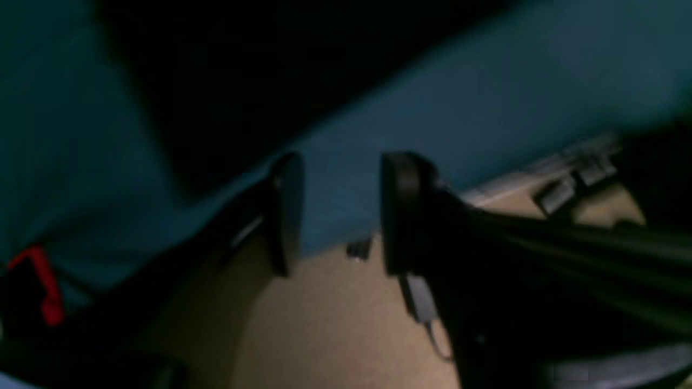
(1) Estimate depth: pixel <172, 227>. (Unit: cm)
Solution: 18.2cm
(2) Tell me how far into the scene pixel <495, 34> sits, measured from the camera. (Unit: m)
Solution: 0.177m
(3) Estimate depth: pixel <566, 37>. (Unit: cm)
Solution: 17.5cm
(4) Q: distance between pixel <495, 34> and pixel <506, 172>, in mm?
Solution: 84mm
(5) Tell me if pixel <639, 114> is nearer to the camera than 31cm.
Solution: Yes
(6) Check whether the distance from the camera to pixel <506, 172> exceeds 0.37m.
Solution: No
